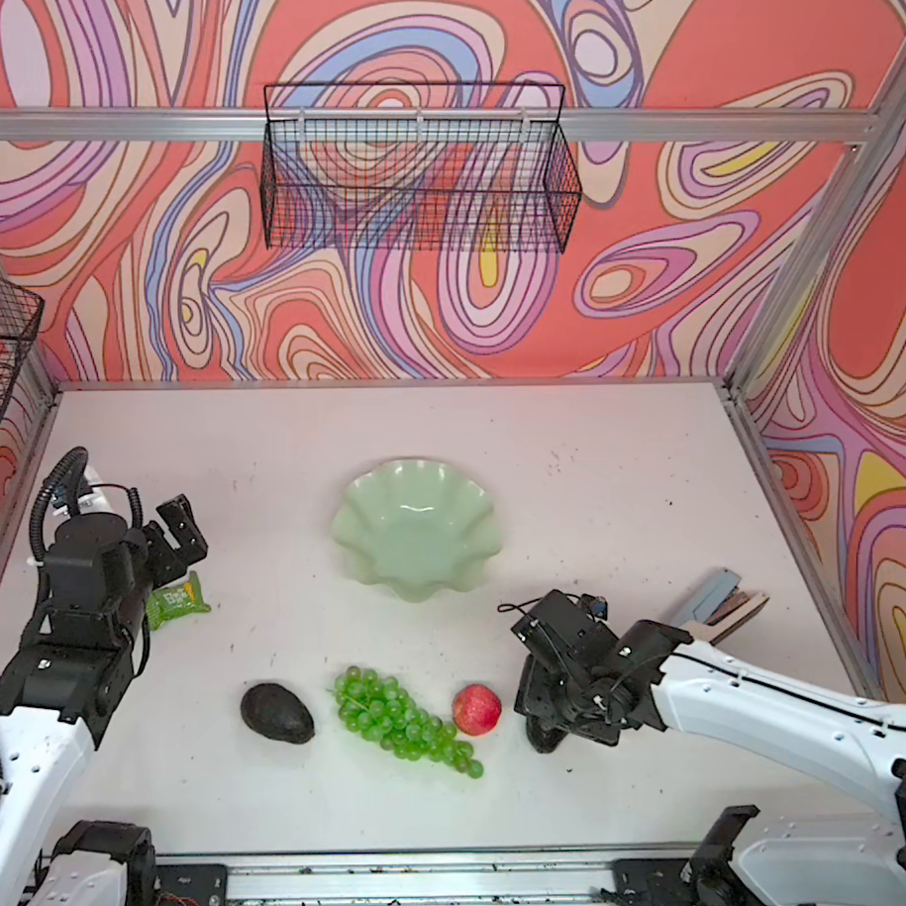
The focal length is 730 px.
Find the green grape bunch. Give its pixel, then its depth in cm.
(374, 704), 82.8 cm
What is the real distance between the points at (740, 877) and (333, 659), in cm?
48.1
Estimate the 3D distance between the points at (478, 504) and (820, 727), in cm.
57.1
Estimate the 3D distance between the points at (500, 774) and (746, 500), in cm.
57.9
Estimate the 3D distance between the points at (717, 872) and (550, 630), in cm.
26.1
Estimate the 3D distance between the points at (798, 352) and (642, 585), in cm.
46.8
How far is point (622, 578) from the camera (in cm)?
100.7
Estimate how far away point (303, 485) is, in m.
1.102
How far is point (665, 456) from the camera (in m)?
1.147
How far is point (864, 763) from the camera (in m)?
0.461
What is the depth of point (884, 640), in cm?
94.6
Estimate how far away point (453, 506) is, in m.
1.038
